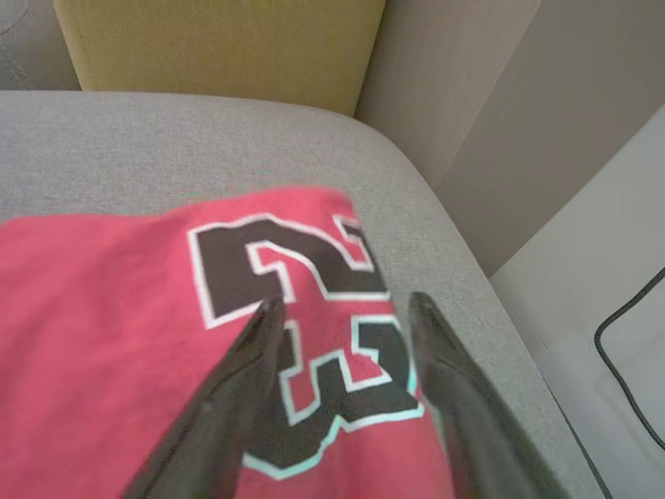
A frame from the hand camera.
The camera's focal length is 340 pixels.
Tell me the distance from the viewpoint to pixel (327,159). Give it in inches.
approx. 10.6 inches

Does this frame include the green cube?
no

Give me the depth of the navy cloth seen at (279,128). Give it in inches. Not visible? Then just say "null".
null

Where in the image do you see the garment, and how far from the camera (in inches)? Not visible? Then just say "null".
(71,333), 5.1 inches

